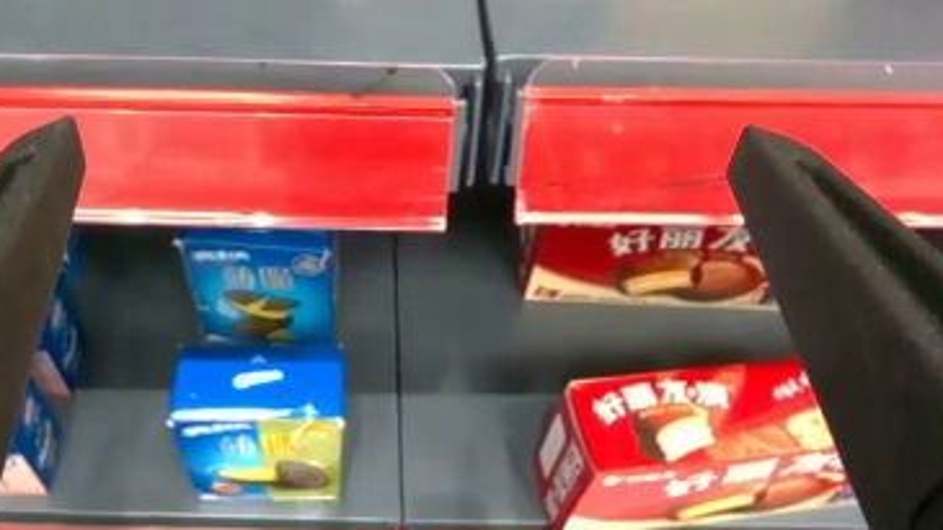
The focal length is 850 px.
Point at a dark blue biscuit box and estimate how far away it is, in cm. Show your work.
Position in the image: (262, 270)
Opposite edges: (192, 286), (334, 286)
Size in pixels = 334 − 192 = 142 px
Real size ≈ 9.3 cm
Depth = focal length × real size ÷ size in pixels = 850 × 9.3 ÷ 142 = 55.7 cm
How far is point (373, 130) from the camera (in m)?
0.231
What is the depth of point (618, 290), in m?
0.623
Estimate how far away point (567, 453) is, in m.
0.493
